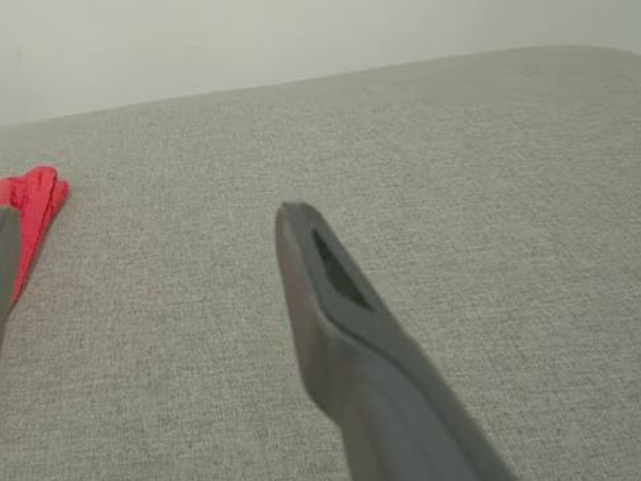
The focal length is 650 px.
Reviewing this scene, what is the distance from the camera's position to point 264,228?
0.30m

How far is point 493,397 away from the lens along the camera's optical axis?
0.760ft

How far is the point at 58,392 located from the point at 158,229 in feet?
0.33

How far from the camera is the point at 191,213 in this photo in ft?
1.04

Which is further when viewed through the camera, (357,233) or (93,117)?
(93,117)

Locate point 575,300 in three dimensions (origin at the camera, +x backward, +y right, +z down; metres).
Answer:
(-0.269, 0.093, 0.022)

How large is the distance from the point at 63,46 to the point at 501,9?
424 mm

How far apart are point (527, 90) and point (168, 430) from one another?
0.32 metres

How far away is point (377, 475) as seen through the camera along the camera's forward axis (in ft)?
0.25

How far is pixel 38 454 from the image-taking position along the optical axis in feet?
0.68

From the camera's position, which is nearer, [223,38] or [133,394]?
[133,394]

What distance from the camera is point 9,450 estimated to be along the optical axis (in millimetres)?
209

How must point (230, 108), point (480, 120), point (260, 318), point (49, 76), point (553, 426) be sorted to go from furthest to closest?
point (49, 76) > point (230, 108) > point (480, 120) > point (260, 318) > point (553, 426)

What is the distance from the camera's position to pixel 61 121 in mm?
437

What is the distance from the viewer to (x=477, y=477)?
7.2 cm

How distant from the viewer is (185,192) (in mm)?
332

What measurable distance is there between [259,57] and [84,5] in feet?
0.58

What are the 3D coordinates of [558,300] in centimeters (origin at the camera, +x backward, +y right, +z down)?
(-26.8, 8.7, 2.2)

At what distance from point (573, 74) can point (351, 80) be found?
14.1cm

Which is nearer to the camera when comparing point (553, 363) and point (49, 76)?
point (553, 363)

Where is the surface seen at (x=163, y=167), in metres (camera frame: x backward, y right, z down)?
(-0.356, -0.088, -0.042)

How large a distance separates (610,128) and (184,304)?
257 millimetres

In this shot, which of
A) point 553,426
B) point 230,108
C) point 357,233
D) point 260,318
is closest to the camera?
point 553,426
